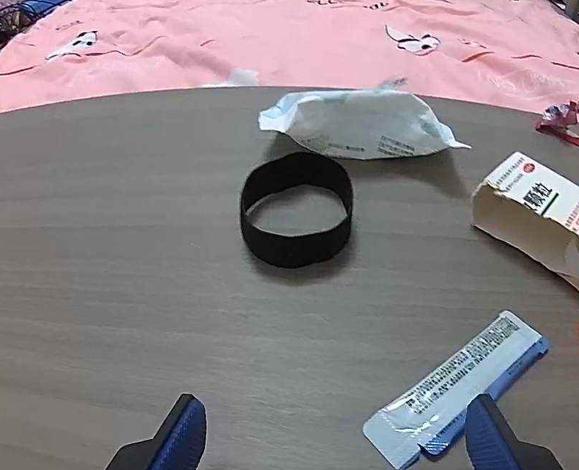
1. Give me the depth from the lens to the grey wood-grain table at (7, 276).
Close to 19.1 cm.
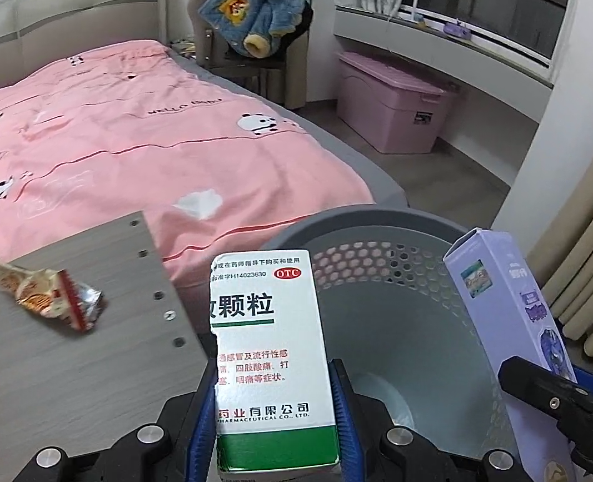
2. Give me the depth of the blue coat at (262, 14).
Close to 119.8 cm.
